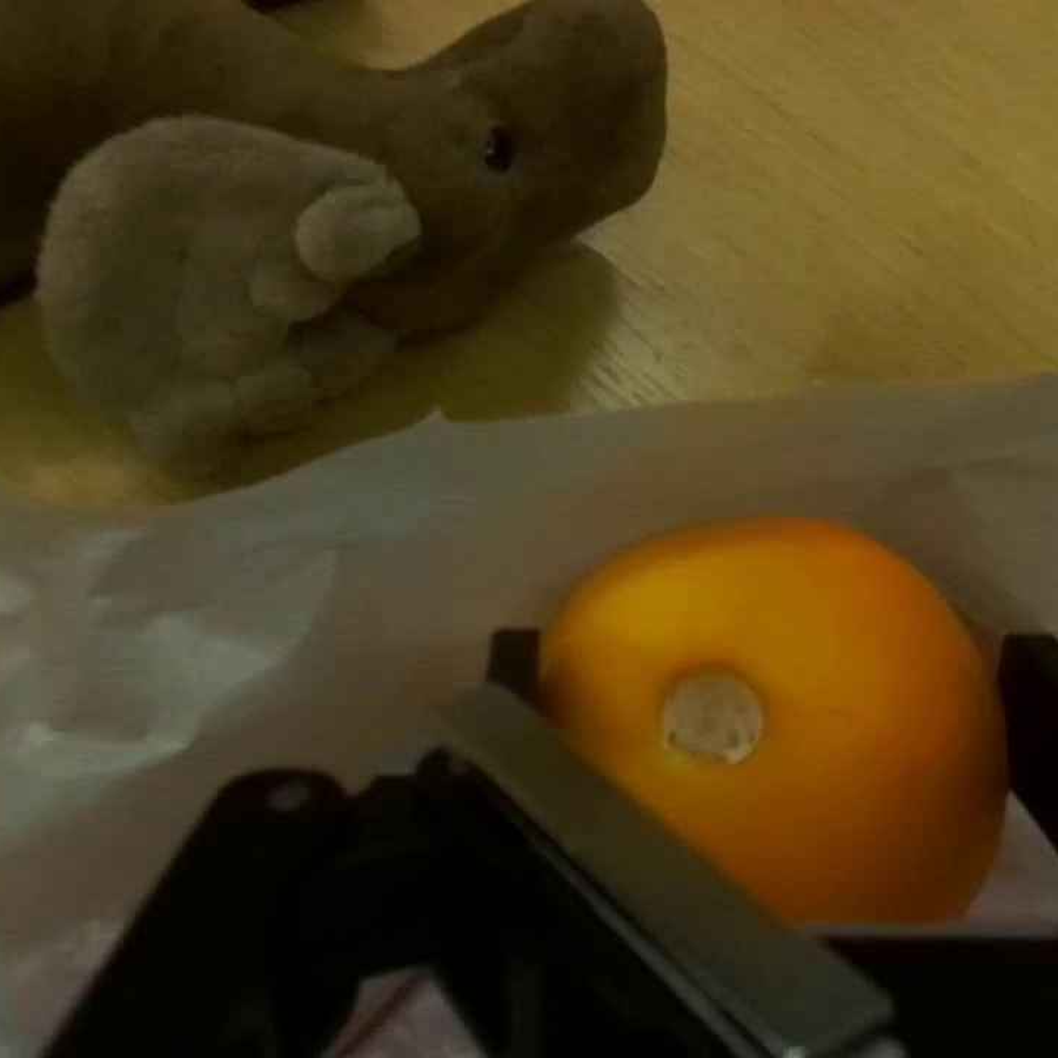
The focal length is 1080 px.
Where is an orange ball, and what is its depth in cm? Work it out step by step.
Location: (769, 688)
Edge pixels: (619, 557), (991, 861)
Apparent span = sqrt((991 - 619)**2 + (861 - 557)**2) = 480 px
Real span ~ 6.9 cm
Distance = focal length * real span / apparent span = 1080 * 6.9 / 480 = 15.5 cm
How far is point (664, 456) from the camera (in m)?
0.169
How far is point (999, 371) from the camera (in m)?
0.251
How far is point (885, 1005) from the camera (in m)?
0.072
